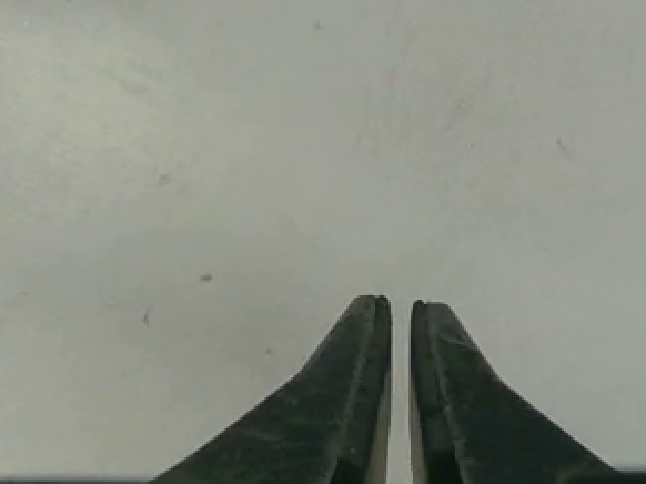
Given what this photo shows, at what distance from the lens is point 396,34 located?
1.437ft

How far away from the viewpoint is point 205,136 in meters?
0.423

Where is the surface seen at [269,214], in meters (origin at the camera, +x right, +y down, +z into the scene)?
(-0.022, -0.013, 0.430)

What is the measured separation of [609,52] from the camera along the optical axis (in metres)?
0.458

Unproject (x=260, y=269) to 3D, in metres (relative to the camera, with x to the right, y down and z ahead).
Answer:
(-0.026, 0.012, 0.430)

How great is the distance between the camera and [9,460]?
0.413m

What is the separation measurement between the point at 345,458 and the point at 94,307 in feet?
1.136

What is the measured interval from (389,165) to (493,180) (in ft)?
0.168

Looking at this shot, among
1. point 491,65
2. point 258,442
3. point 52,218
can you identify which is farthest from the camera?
point 491,65

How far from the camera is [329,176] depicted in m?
0.434

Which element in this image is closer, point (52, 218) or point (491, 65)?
point (52, 218)

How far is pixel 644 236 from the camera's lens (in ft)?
1.526

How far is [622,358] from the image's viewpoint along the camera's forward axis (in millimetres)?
465

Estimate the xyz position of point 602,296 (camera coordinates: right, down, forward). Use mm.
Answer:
(137, 26, 462)

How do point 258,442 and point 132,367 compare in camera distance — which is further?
point 132,367

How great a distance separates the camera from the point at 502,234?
17.76 inches

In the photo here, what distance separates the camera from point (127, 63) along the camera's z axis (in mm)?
416

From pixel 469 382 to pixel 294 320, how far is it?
13.10 inches

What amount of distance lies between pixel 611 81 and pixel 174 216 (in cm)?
21.8

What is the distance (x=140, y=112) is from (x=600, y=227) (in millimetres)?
222

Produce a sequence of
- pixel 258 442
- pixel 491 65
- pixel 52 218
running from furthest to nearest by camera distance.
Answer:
1. pixel 491 65
2. pixel 52 218
3. pixel 258 442

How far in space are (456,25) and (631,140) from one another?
0.105 m
